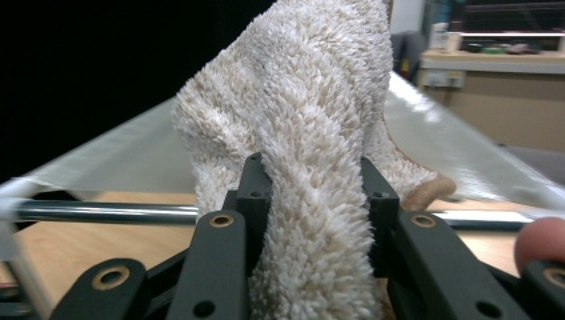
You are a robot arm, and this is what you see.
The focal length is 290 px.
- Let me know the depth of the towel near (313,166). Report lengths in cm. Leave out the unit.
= 8.2
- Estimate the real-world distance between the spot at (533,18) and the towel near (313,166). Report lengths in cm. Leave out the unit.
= 192.5
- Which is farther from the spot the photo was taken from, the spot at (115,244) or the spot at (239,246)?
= spot at (115,244)
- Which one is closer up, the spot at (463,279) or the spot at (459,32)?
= spot at (463,279)
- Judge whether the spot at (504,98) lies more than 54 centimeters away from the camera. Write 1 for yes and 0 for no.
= 1
